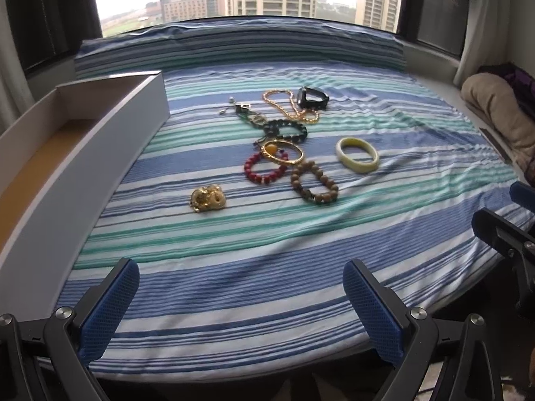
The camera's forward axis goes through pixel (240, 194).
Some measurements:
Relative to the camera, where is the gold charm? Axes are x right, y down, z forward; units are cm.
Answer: (-4.1, 1.1, 30.9)
